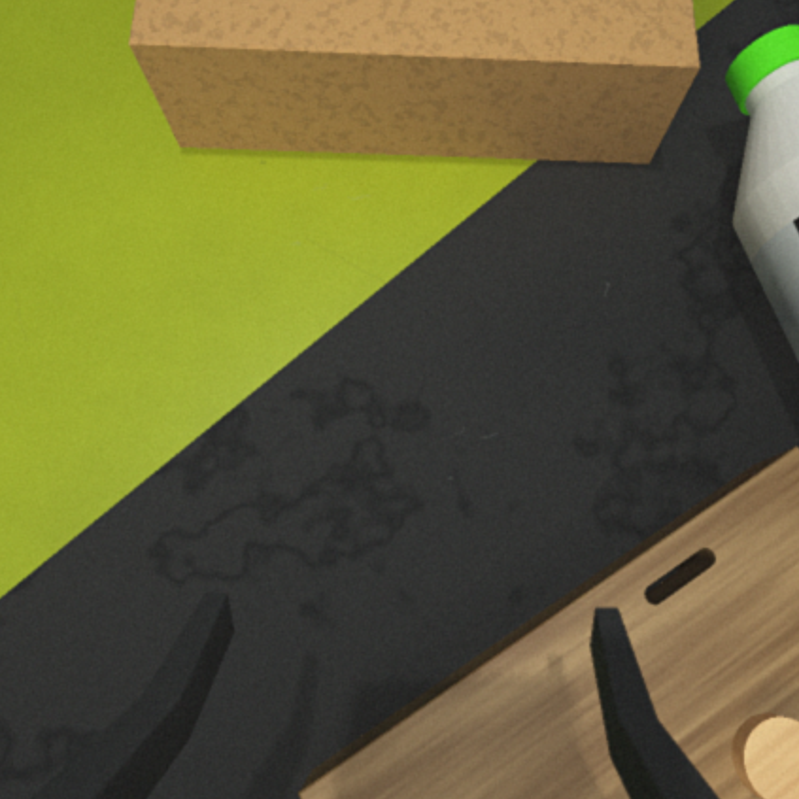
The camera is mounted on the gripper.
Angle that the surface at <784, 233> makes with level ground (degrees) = 73
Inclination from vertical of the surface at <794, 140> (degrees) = 34
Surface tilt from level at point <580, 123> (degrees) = 90
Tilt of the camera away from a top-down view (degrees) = 17
